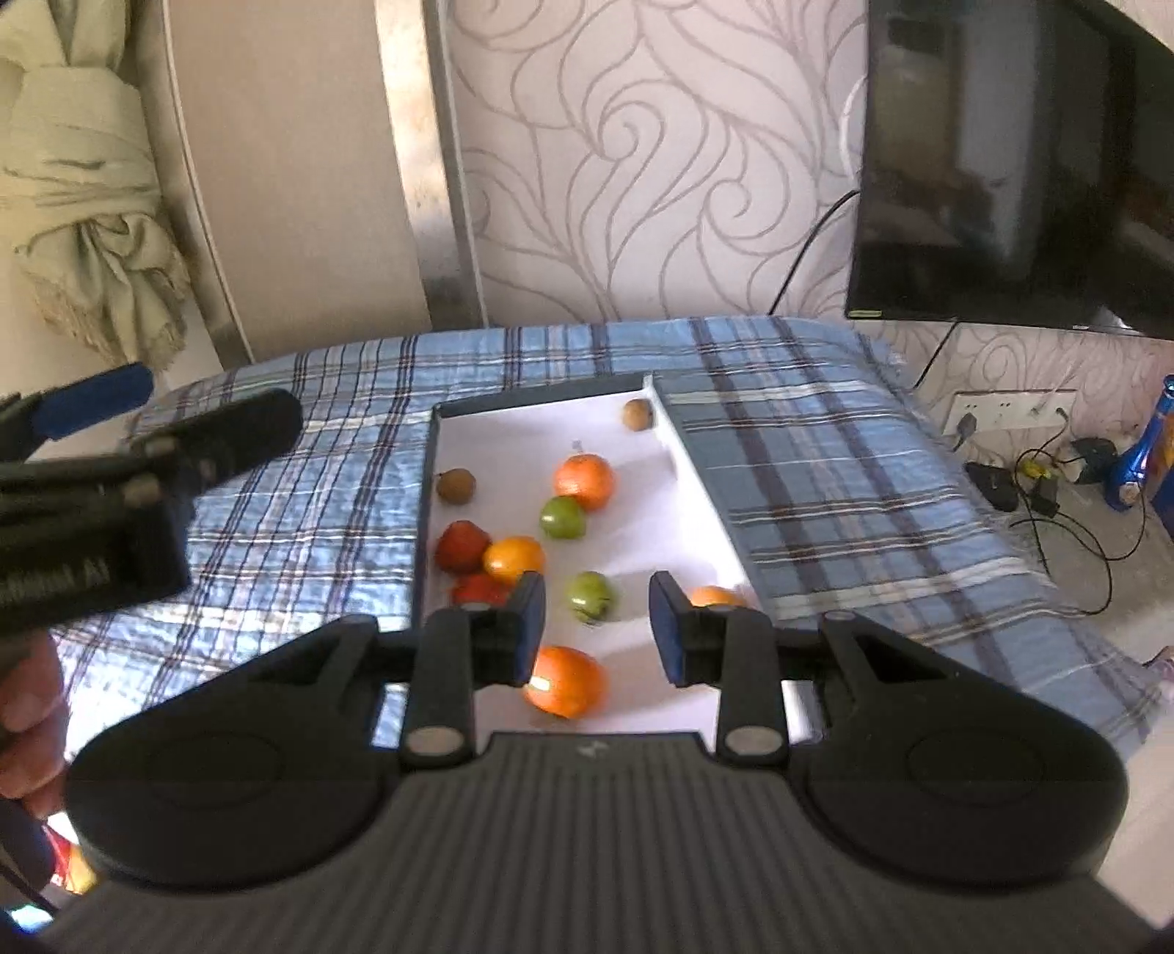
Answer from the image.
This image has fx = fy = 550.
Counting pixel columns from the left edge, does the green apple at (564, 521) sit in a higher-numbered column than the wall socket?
no
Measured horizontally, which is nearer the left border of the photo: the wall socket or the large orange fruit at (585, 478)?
the large orange fruit
